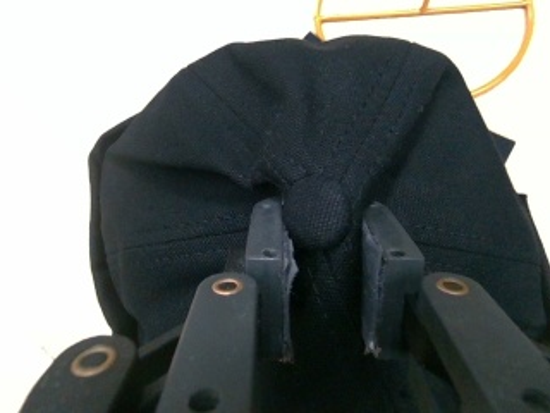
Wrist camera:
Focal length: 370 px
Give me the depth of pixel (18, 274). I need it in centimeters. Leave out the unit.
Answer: 26.3
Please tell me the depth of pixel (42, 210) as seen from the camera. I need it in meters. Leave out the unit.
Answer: 0.273
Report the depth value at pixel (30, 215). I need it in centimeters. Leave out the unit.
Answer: 27.3
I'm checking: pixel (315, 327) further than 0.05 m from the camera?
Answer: Yes.
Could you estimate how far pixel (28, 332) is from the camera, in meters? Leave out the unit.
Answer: 0.252
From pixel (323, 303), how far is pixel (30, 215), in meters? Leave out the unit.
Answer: 0.263
